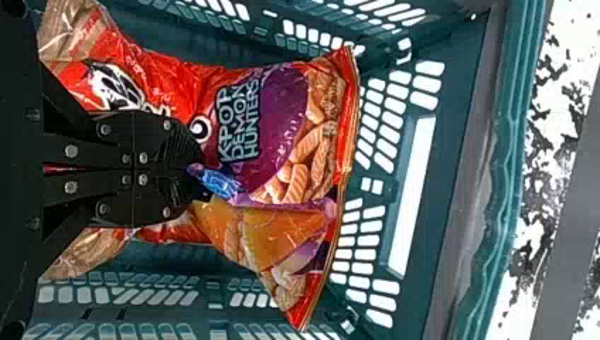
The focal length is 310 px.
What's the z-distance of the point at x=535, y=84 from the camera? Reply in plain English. The estimated depth of the point at x=535, y=84 from the camera is 1.38 m.
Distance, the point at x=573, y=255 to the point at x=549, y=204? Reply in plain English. The vector from the point at x=573, y=255 to the point at x=549, y=204 has a length of 0.35 m.
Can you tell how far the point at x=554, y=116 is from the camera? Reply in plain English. The camera depth at the point at x=554, y=116 is 1.44 m.
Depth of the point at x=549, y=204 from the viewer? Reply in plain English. The distance from the camera to the point at x=549, y=204 is 1.48 m.
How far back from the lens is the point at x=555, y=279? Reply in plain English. From the lens, the point at x=555, y=279 is about 1.55 m away.
